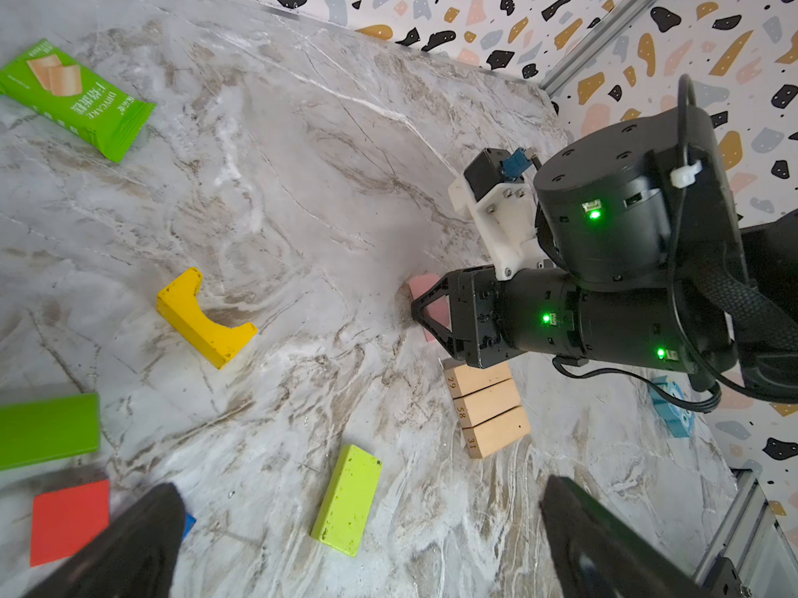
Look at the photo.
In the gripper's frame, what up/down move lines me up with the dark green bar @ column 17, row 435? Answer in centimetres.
Down: 5.2 centimetres
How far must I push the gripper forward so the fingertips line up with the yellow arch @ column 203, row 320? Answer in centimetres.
14.0 centimetres
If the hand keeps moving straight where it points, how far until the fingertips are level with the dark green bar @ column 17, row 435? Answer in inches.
3.0 inches
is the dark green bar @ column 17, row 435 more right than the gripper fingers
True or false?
False
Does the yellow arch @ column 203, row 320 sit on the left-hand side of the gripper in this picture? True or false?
True
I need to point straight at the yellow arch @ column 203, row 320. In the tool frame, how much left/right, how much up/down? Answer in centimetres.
Left: 10.0 centimetres; down: 2.9 centimetres
